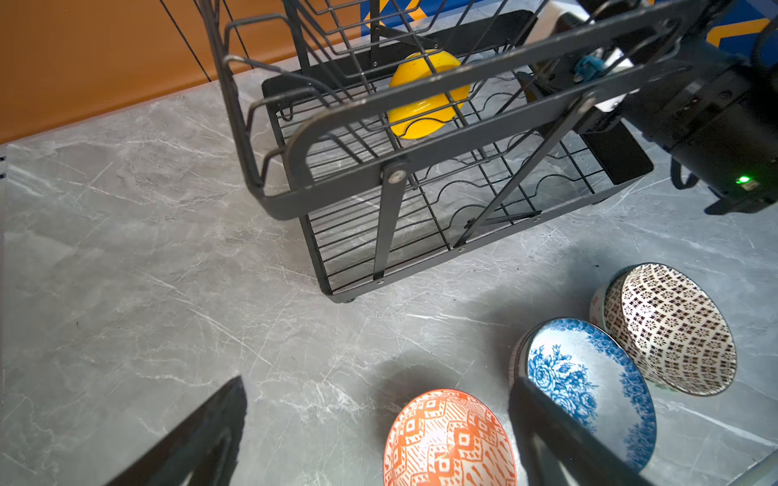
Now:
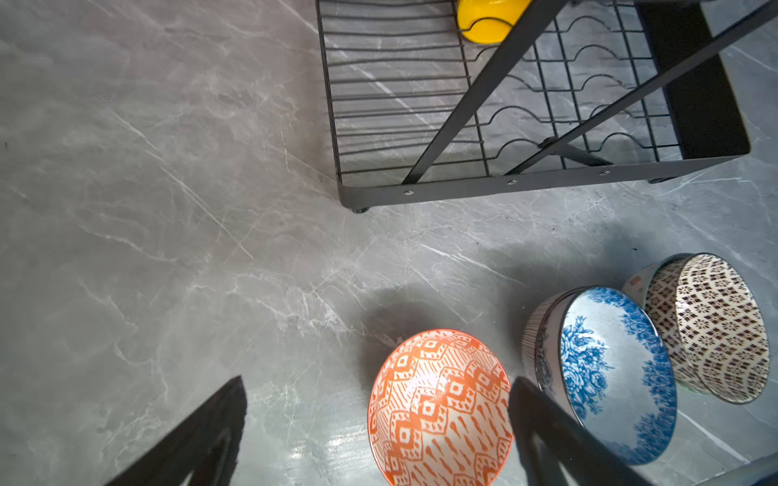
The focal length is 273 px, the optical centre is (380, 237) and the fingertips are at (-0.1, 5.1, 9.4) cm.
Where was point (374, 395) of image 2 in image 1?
[386, 464]
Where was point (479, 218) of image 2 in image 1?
[451, 277]
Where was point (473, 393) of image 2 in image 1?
[479, 441]
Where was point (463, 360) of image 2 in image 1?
[462, 412]
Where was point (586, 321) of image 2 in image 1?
[562, 348]
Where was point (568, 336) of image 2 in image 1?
[550, 365]
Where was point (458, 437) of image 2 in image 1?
out of view
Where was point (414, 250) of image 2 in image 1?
[401, 321]
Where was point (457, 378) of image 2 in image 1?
[462, 430]
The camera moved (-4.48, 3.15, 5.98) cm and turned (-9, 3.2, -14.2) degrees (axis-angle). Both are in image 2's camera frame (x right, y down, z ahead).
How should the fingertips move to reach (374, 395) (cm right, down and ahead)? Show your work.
Match in image 1: (386, 464)
Lens distortion: small, but non-square pixels can throw off triangulation
Depth ≈ 20.2 cm
Right of the camera ≈ -0.4 cm
Down from the camera ≈ 10.9 cm
Offset = (right, down, depth) - fingertips = (-0.4, 10.9, 20.2) - (-0.1, 5.1, 9.4) = (-0.3, 5.8, 10.8) cm
Between the fingers? no
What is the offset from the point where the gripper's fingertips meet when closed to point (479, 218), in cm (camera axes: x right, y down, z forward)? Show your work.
Match in image 1: (451, 277)
Lens distortion: small
Without the rotation = (451, 277) rotated by (9, -3.2, 14.2) degrees = (428, 248)
Parallax in x = 428 - 479 = -51 px
Pixels from centre = 428 - 380 = 48 px
Depth = (focal length * move right - pixels from centre * move ahead) / parallax = (273 * (-4.48) - 48 * 5.98) / (-51) = (-1223.04 - 287.04) / (-51) = -1510.08 / (-51) = 29.6 cm
Right of the camera = (x - centre x) * depth / focal length = (479 - 380) * 29.6 / 273 = 10.7 cm
Down from the camera = (y - centre y) * depth / focal length = (218 - 237) * 29.6 / 273 = -2.1 cm
Offset = (right, down, depth) - fingertips = (10.7, -2.1, 29.6) - (-0.1, 5.1, 9.4) = (10.8, -7.2, 20.2) cm
Between the fingers? no
